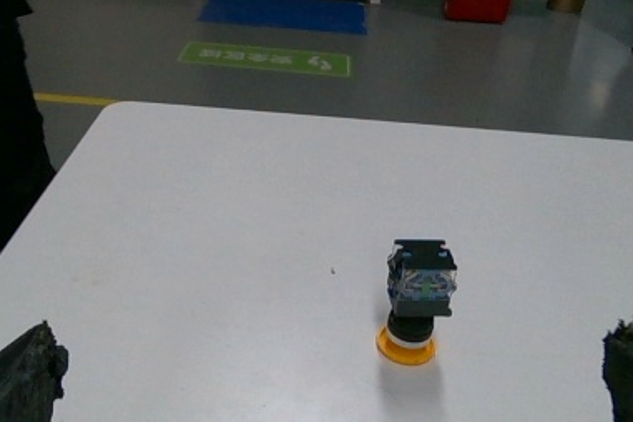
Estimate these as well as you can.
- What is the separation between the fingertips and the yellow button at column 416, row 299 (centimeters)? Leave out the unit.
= 30.0
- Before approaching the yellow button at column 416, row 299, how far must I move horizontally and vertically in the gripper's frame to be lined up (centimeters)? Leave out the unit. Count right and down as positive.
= 8.0, 17.0
